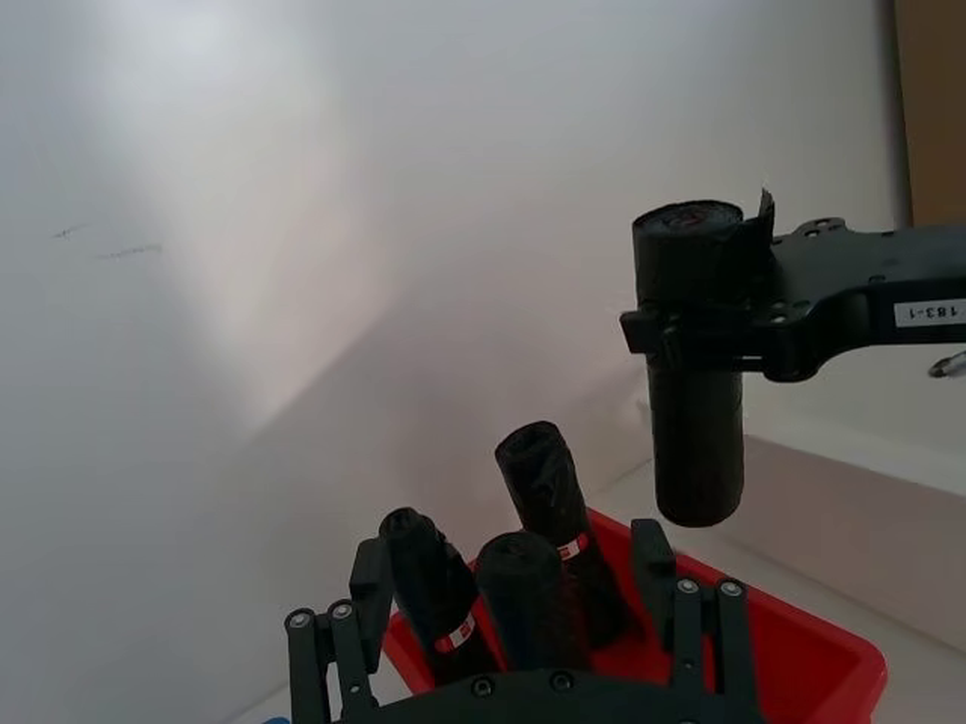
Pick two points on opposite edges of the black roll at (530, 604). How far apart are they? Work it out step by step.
Real size ≈ 3.8 cm
Endpoints: (489, 615), (573, 594)
Size in the image = sqrt((573 - 489)^2 + (615 - 594)^2) = 87 px
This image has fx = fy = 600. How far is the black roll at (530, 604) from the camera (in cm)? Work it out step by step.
Distance from the camera = focal length * real size / size in the image = 600 * 3.8 / 87 = 26.2 cm
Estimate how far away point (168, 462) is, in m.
0.412
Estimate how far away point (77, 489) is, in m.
0.389
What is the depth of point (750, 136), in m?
0.626
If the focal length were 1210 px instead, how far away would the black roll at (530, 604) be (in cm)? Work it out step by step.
Distance from the camera = focal length * real size / size in the image = 1210 * 3.8 / 87 = 52.9 cm
